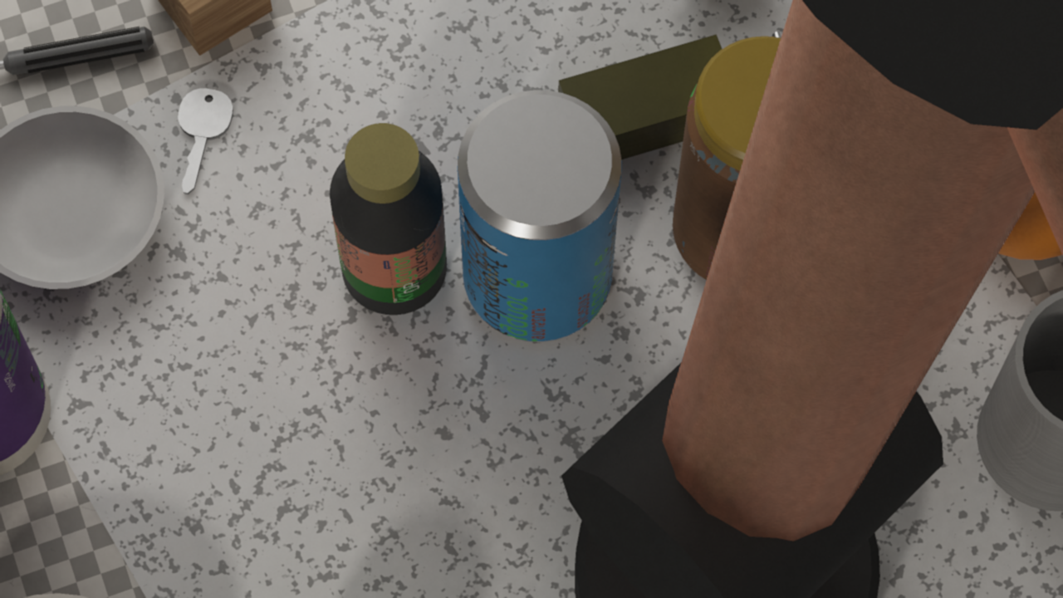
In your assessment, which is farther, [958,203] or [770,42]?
[770,42]

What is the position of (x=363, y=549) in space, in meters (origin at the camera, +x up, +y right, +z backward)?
(-0.107, -0.072, -1.112)

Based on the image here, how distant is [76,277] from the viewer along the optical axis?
1146mm

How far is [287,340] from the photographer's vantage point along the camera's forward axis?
1.148 m

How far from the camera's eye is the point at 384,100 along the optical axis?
3.910ft

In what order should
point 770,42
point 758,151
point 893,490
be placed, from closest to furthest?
point 758,151 → point 893,490 → point 770,42

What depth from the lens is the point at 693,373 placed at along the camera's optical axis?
837 millimetres

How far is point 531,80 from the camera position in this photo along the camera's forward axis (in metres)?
1.196

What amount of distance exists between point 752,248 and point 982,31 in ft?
0.732

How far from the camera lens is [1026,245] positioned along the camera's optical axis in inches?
44.19

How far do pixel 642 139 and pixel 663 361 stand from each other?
102 mm

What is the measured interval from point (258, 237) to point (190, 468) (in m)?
0.111

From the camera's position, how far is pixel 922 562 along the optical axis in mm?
1111

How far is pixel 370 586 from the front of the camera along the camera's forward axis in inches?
43.56

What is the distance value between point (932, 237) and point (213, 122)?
59.8 cm

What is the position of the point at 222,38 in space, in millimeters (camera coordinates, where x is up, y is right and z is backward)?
(120, -142, -1200)

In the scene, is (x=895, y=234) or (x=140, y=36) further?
(x=140, y=36)

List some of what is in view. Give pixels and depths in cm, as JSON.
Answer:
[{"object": "bottle", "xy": [389, 221], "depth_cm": 107.0}, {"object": "key", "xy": [203, 126], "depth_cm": 118.3}]
